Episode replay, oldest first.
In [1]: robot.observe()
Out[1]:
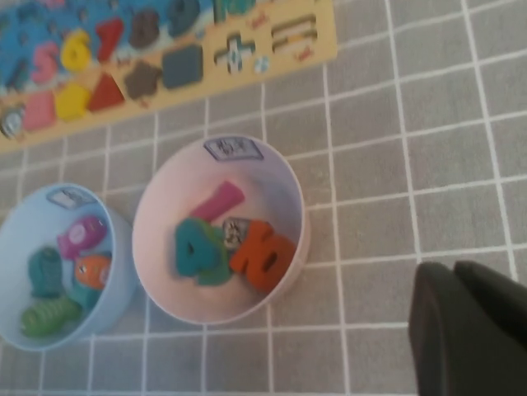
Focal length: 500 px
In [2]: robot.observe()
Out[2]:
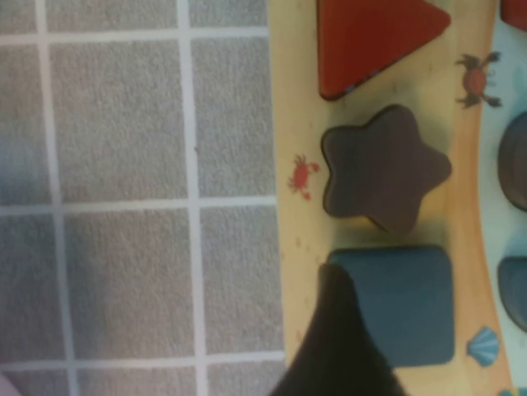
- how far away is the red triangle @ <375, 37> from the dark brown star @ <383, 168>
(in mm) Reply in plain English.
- The real-world distance between the dark brown star @ <383, 168> and the red triangle @ <375, 37> is approximately 36 millimeters.
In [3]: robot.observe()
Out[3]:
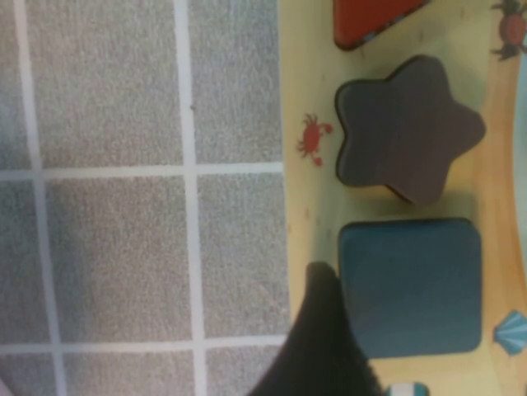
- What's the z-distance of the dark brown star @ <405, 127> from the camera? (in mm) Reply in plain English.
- The distance between the camera and the dark brown star @ <405, 127> comes out to 121 millimeters.
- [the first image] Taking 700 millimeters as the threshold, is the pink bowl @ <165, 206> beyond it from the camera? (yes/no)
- No.
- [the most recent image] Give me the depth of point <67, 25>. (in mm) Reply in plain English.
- The camera depth at point <67, 25> is 125 millimeters.
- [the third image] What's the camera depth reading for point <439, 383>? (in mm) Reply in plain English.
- Point <439, 383> is at a depth of 139 millimeters.
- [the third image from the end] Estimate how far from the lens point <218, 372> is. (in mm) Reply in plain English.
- From the lens, point <218, 372> is about 333 millimeters away.
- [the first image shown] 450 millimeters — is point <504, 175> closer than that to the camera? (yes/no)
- Yes.
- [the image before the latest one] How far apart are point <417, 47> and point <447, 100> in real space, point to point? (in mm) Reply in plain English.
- The Euclidean distance from point <417, 47> to point <447, 100> measures 17 millimeters.
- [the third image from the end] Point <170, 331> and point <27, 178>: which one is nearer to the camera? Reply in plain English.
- In the depth comparison of point <170, 331> and point <27, 178>, the closer one is point <170, 331>.
